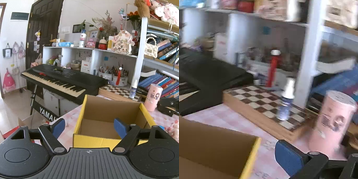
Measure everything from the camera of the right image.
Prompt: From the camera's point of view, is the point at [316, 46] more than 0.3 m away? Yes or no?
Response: yes

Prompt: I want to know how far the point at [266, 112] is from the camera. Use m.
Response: 0.556 m

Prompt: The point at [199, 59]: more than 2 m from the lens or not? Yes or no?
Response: no

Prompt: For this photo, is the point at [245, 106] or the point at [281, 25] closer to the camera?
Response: the point at [245, 106]

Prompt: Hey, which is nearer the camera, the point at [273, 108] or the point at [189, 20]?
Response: the point at [273, 108]

